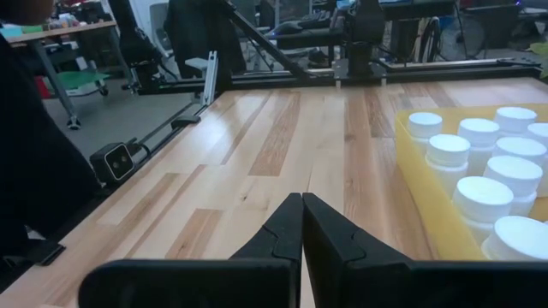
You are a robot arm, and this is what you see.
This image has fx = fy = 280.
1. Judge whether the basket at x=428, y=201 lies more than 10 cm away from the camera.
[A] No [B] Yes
B
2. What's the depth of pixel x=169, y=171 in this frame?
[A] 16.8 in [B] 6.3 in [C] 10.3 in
A
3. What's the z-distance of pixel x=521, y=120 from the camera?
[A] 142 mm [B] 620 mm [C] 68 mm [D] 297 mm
D
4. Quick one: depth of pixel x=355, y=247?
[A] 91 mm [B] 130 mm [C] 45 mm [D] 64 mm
D
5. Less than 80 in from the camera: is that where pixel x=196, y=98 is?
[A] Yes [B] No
A
